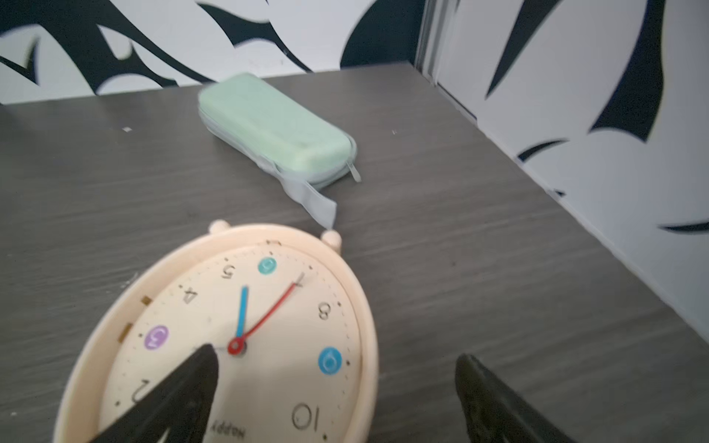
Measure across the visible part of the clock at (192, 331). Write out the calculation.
Real size ≈ 12.6 cm
Opposite edges: (93, 331), (375, 331)
Apparent size = 375 - 93 = 282 px
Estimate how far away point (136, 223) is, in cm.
20.2
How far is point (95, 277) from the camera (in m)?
0.172
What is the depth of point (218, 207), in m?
0.212
